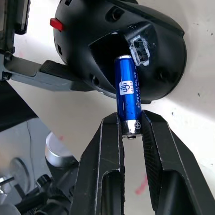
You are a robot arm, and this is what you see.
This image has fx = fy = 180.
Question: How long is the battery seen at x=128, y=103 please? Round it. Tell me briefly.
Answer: Estimated 0.05 m.

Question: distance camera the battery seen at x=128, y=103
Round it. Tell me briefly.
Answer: Estimated at 0.10 m.

